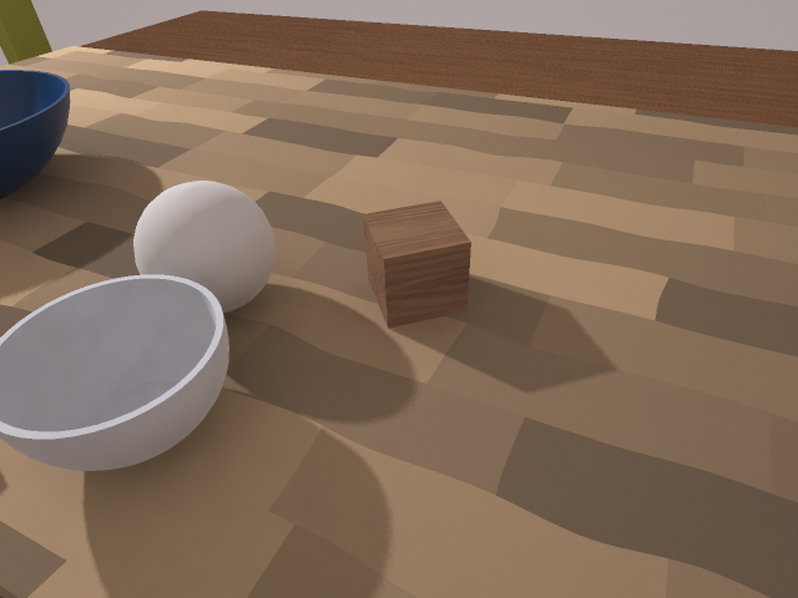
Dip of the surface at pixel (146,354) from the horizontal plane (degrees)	49
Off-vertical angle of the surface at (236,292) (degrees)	15
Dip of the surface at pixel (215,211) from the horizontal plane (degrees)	35
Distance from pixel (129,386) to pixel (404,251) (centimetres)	13.7
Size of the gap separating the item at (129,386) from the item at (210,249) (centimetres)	0.5
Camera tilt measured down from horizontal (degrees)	39
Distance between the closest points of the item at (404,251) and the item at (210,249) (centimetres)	4.6
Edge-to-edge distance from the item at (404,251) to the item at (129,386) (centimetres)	7.3
